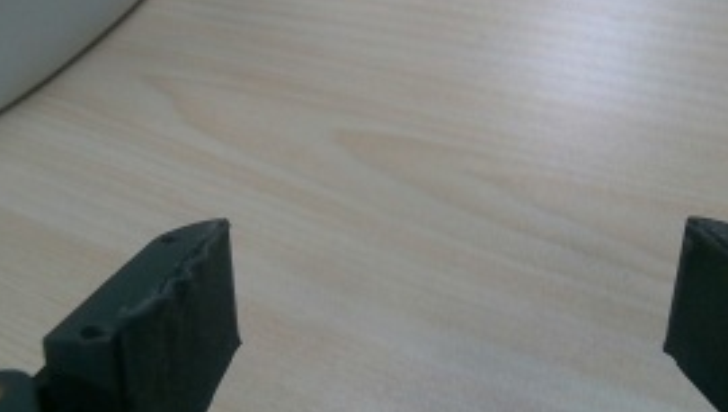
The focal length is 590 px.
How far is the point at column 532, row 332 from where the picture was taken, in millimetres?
144 mm.

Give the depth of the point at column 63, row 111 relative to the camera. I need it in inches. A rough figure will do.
9 in.

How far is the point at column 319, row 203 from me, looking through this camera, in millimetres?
178 mm.

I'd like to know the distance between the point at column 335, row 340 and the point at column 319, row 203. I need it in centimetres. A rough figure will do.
5 cm.

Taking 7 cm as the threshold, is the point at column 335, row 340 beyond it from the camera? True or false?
True.

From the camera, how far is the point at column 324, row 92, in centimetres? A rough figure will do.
21 cm.

